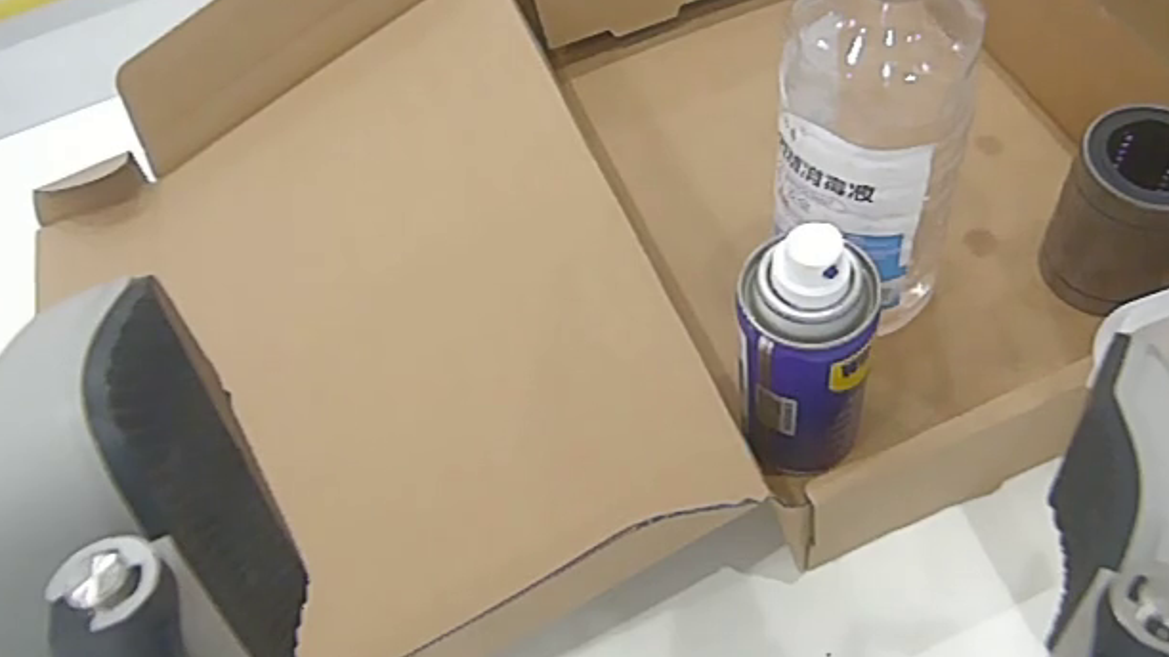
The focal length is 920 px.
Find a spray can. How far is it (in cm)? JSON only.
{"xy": [805, 350], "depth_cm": 27.0}
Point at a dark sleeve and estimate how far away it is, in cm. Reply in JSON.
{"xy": [1139, 201], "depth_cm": 31.2}
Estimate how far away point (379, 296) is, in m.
0.364
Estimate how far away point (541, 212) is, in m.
0.353
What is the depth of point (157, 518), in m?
0.093
